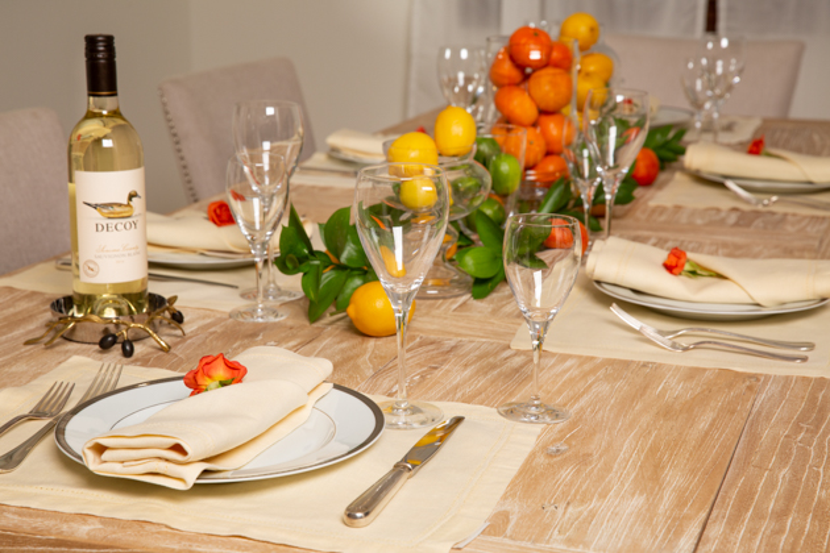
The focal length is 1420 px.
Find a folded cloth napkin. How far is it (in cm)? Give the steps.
Location: (215, 423)
Edge pixels: (96, 473), (331, 370)
Apparent span = sqrt((331 - 96)**2 + (473 - 370)**2) = 257 px
Physical span ~ 20.2 cm
Depth = focal length * physical span / apparent span = 1420 * 20.2 / 257 = 111.6 cm
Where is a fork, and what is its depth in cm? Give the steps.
Location: (712, 332)
Edge pixels: (614, 314), (814, 348)
Apparent span = sqrt((814 - 614)**2 + (348 - 314)**2) = 203 px
Physical span ~ 21.5 cm
Depth = focal length * physical span / apparent span = 1420 * 21.5 / 203 = 150.4 cm
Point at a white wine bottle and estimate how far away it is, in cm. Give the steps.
Location: (106, 198)
Edge pixels: (100, 34), (111, 316)
Apparent span = sqrt((111 - 100)**2 + (316 - 34)**2) = 282 px
Physical span ~ 28.1 cm
Depth = focal length * physical span / apparent span = 1420 * 28.1 / 282 = 141.5 cm
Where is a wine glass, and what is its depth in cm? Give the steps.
Location: (402, 253)
Edge pixels: (399, 163), (407, 427)
Apparent span = sqrt((407 - 399)**2 + (427 - 163)**2) = 264 px
Physical span ~ 22.2 cm
Depth = focal length * physical span / apparent span = 1420 * 22.2 / 264 = 119.4 cm
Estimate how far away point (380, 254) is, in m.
1.206
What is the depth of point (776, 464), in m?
1.175
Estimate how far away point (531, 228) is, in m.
1.231
